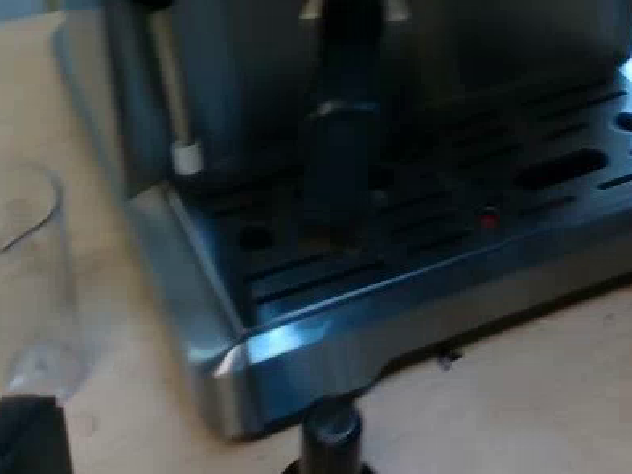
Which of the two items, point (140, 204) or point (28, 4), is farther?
point (28, 4)

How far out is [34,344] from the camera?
0.438 metres

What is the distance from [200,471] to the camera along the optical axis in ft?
1.453

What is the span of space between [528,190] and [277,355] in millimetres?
164

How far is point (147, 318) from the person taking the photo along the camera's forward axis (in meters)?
0.507

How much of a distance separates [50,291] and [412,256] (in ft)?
0.543

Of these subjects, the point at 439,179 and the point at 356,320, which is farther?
the point at 439,179

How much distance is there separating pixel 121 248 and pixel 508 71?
0.241m

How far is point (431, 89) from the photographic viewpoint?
0.538 meters

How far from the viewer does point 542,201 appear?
0.491 m

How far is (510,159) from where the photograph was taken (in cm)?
51.6

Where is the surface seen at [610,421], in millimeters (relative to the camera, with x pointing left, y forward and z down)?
(-140, 463, 88)

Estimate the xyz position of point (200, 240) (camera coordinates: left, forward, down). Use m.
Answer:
(0.056, 0.471, 0.002)

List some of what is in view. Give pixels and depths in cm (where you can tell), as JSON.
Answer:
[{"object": "clear measuring glass", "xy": [10, 261]}, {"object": "machine", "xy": [420, 150], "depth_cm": 52.1}]

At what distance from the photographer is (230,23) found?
0.438 m

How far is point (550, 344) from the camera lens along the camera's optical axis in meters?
0.498

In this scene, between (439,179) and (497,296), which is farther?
(439,179)

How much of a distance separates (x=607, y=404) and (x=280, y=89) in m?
0.221
